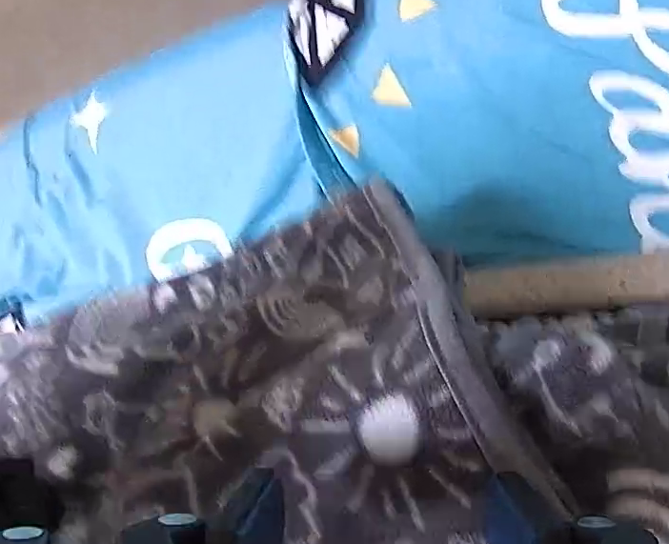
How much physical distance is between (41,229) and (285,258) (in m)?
0.32

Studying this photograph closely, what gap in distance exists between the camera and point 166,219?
45.5 centimetres

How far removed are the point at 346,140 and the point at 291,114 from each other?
3.8 cm

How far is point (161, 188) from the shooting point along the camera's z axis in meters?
0.45

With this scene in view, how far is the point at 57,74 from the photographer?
1.39 m

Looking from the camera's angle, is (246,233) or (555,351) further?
(246,233)

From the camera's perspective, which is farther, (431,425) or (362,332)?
(362,332)

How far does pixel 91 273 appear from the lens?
50.6 centimetres

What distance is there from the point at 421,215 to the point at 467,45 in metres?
0.09

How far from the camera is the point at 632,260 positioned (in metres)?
0.30

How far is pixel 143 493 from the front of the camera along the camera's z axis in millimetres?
200

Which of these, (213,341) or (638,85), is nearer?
(213,341)

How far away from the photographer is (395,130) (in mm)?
355

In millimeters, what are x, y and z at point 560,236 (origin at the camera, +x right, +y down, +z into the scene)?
(107, -18, 326)

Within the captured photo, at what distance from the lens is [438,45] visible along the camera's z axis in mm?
334

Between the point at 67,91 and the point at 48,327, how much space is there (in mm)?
1257

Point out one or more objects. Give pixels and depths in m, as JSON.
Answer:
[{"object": "fleece", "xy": [657, 413], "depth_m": 0.162}]

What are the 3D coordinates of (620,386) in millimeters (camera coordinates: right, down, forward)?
(71, 28, 164)
